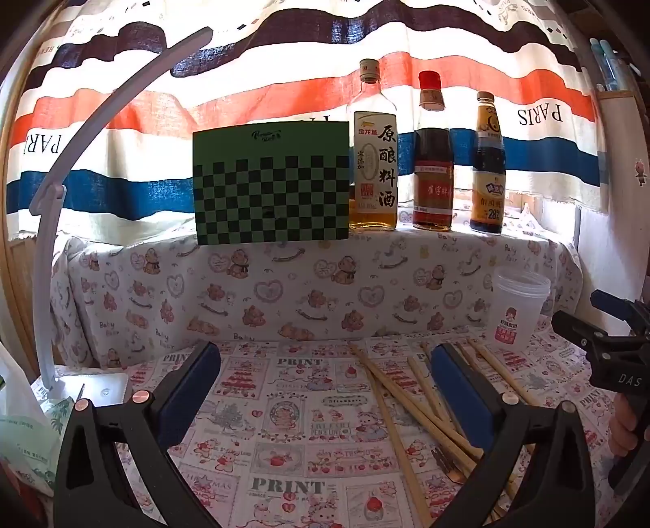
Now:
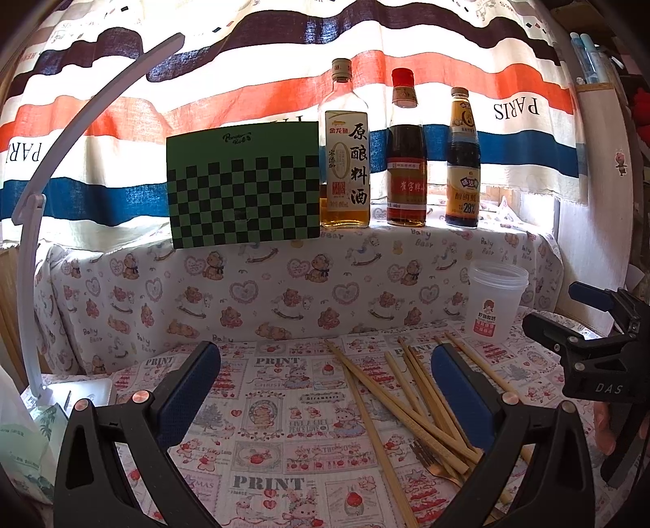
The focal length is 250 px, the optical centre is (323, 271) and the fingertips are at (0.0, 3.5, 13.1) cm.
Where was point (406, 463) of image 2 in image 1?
[426, 469]
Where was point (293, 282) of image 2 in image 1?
[319, 283]
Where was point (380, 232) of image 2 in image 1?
[408, 235]
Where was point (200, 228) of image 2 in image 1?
[226, 225]
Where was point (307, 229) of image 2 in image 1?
[336, 230]
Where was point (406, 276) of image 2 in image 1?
[431, 281]
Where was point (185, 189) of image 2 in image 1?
[212, 185]
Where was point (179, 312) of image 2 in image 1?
[200, 309]
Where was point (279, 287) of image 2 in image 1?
[304, 288]
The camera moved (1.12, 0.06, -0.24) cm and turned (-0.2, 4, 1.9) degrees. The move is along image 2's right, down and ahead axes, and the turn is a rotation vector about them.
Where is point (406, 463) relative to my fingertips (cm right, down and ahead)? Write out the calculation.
In image 1: (426, 469)
Lens distortion: too large to triangulate
Depth ≈ 14.5 cm
Right of the camera ≈ 6.5 cm
Down from the camera ≈ 15.1 cm
Offset = (right, down, depth) - fingertips = (6.5, 15.1, 14.5) - (0.0, 3.5, 13.1) = (6.5, 11.6, 1.4) cm
If I closed now, would that point be between the fingertips? no
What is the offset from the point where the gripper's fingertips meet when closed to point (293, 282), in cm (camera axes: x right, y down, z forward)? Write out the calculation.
In image 1: (319, 283)
Lens distortion: small
With the camera's turn undone = (319, 283) rotated by (0.2, -4, -1.9) degrees = (302, 283)
Disparity in x = 302 - 293 = 9 px, too small to triangulate
Depth ≈ 31.4 cm
Right of the camera = (x - centre x) × depth / focal length = (293 - 323) × 31.4 / 250 = -3.8 cm
Down from the camera = (y - centre y) × depth / focal length = (282 - 271) × 31.4 / 250 = 1.4 cm
Offset = (right, down, depth) - fingertips = (-3.8, 1.4, 31.4) - (0.0, 3.5, 13.1) = (-3.8, -2.1, 18.3) cm
If I closed now, would that point be between the fingertips? no
